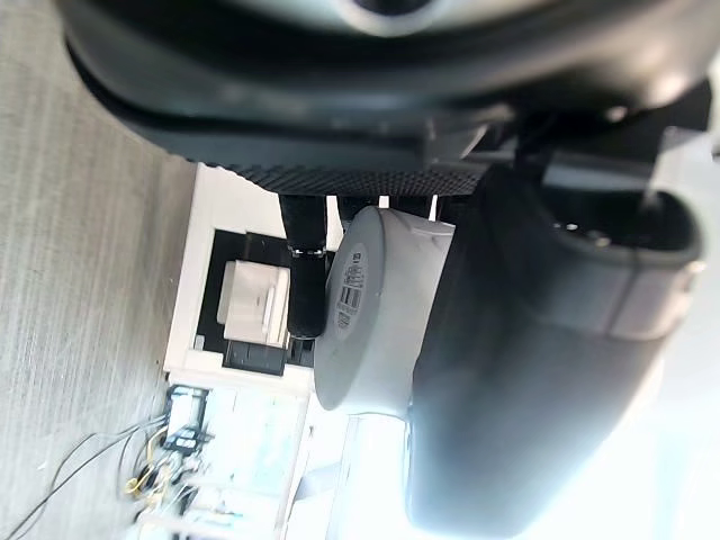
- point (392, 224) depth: 10.2 cm
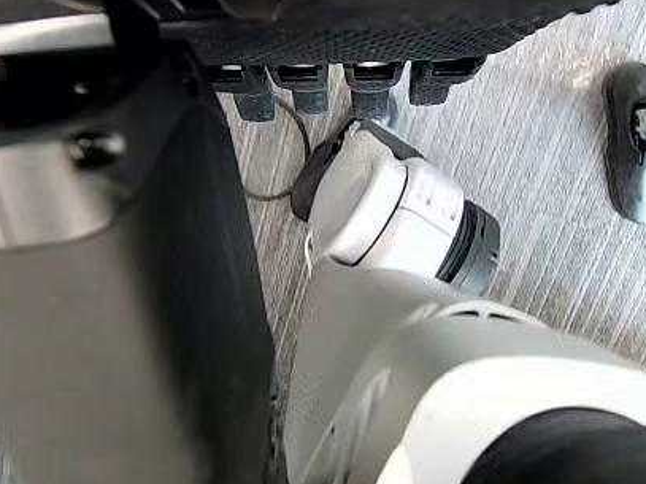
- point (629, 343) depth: 66.5 cm
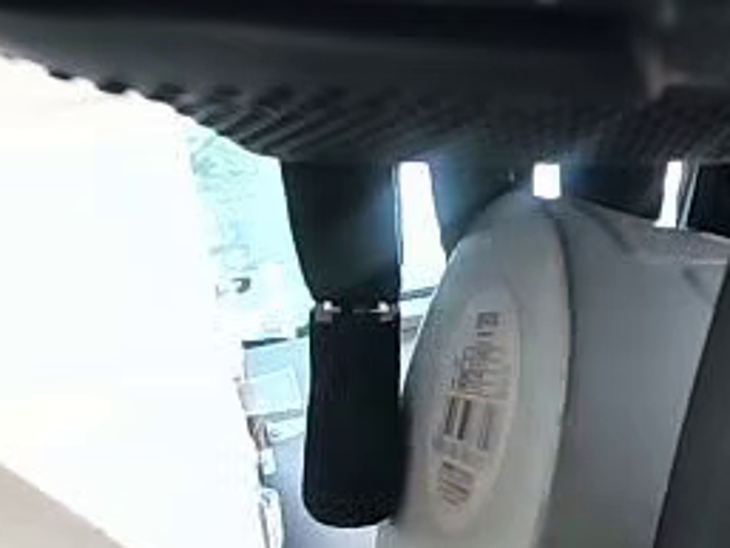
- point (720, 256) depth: 9.2 cm
